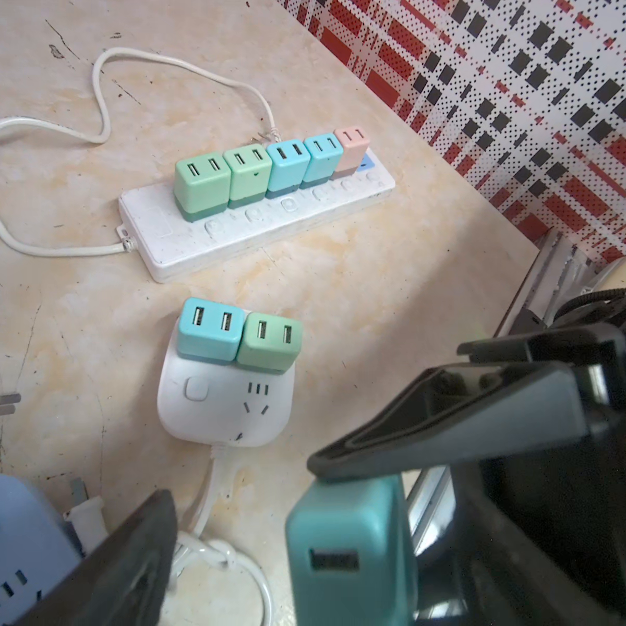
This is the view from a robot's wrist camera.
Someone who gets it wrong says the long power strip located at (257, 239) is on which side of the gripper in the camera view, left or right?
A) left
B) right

B) right

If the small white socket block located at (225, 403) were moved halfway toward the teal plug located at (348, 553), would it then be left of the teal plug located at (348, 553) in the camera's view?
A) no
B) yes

B) yes

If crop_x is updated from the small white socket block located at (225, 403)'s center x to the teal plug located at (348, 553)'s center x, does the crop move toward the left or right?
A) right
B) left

A) right

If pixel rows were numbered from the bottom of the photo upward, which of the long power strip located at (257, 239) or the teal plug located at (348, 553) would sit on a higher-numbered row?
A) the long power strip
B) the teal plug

A) the long power strip

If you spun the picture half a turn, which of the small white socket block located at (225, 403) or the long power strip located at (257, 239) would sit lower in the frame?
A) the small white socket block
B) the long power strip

B) the long power strip

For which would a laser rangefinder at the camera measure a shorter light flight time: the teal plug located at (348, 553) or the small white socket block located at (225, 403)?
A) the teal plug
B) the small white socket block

A) the teal plug

